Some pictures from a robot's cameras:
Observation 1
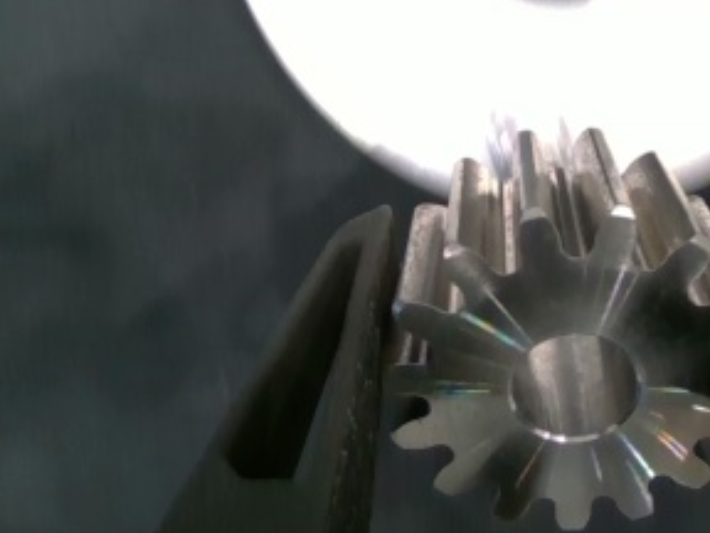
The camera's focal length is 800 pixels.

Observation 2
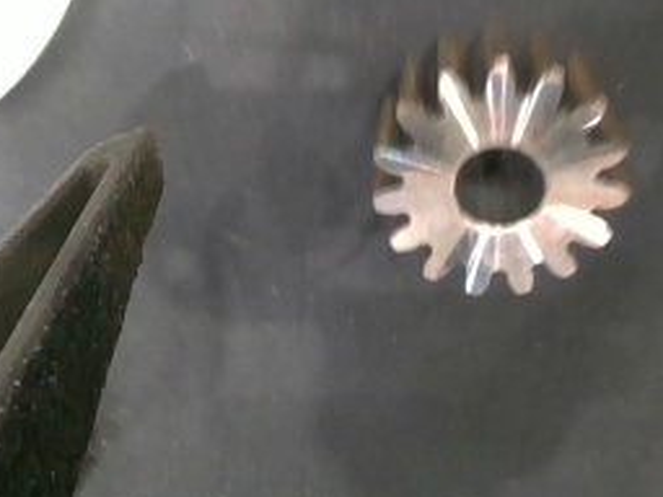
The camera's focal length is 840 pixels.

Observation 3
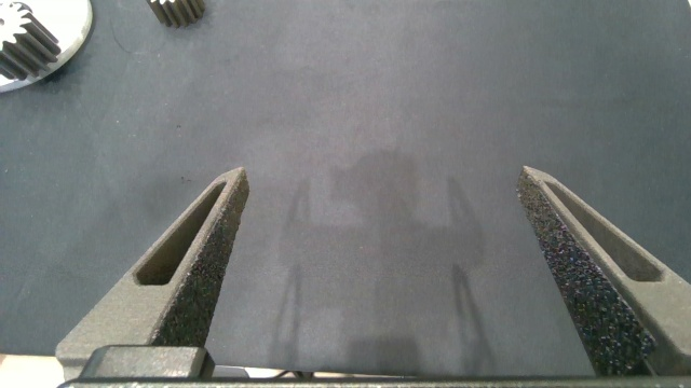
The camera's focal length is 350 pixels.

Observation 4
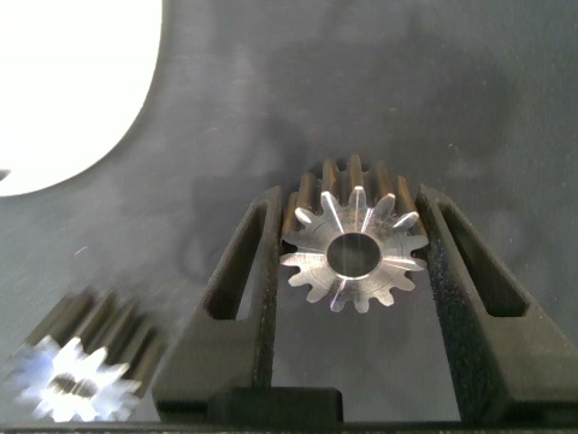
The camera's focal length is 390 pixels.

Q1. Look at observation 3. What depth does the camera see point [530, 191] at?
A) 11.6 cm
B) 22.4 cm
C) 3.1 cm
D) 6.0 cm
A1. A)

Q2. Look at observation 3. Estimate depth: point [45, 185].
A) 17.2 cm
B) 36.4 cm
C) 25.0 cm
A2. C)

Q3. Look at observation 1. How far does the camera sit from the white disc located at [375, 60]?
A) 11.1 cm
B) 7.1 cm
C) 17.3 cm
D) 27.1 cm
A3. C)

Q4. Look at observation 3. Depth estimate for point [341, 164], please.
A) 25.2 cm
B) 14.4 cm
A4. A)

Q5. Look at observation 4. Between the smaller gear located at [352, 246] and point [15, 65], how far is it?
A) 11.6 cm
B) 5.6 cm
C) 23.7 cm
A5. A)

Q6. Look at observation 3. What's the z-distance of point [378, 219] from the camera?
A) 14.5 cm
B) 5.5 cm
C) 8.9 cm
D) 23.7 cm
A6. D)

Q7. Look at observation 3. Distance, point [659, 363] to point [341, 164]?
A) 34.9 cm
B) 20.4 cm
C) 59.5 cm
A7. B)

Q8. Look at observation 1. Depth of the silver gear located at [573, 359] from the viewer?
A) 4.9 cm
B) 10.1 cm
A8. B)

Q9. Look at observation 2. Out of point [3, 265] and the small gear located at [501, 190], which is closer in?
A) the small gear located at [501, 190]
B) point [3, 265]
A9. B)

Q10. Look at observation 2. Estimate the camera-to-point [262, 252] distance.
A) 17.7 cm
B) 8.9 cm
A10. A)

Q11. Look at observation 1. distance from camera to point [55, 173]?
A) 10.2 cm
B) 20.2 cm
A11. B)

